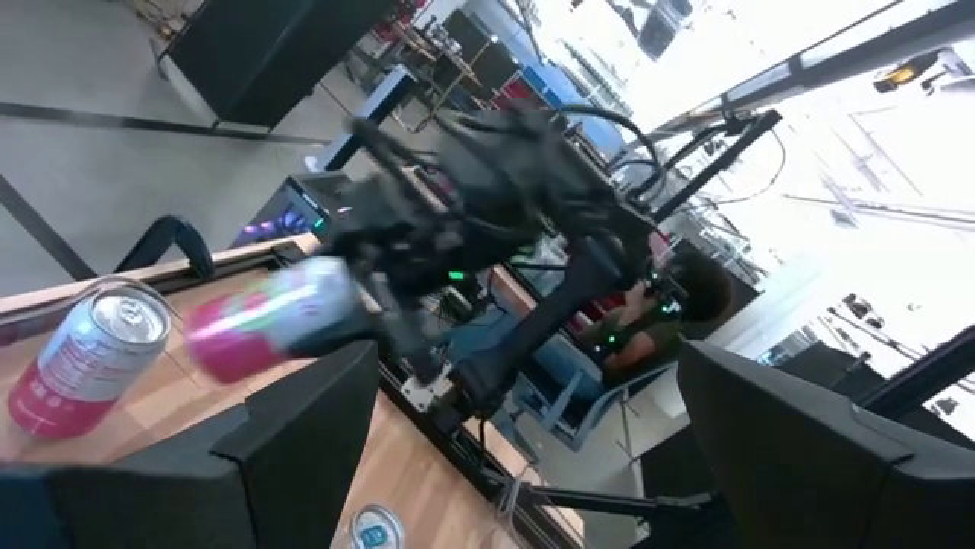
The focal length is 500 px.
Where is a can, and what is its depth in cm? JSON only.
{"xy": [107, 343], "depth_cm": 35.4}
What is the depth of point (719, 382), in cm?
9.1
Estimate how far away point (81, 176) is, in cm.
177.5
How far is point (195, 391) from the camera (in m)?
0.516
